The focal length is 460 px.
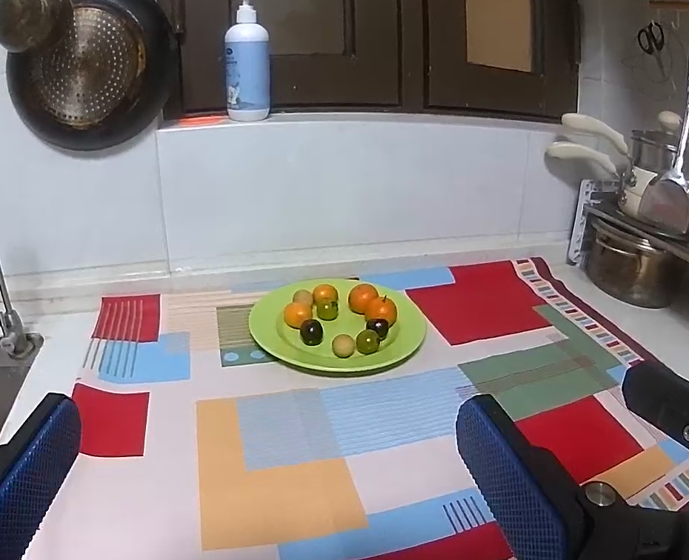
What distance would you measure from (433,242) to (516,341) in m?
0.224

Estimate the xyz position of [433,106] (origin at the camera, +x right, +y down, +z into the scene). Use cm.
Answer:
(15.1, -27.8, 69.4)

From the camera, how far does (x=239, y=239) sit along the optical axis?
623mm

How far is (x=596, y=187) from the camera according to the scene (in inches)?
28.86

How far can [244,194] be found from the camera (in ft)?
1.960

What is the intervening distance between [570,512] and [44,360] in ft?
1.864

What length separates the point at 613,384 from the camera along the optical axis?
0.473 meters

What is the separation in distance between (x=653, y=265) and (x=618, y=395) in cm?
29.0

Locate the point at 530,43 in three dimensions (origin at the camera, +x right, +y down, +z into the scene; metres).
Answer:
(0.358, -0.423, 0.707)

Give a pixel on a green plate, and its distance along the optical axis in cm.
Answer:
(403,338), 53.8 cm

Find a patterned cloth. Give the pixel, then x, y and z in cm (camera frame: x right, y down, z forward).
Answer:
(274, 492), at (-5.1, 17.2, 33.6)

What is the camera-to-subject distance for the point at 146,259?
59.3 cm

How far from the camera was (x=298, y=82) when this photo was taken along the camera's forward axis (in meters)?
0.619

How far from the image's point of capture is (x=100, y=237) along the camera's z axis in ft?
1.831

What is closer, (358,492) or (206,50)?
(358,492)

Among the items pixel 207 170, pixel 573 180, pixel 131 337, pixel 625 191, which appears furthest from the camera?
pixel 573 180

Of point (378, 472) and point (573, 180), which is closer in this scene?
point (378, 472)

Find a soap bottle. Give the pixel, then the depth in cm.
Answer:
(247, 61), 52.8 cm

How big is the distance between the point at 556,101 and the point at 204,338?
29.40 inches

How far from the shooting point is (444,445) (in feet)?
1.295
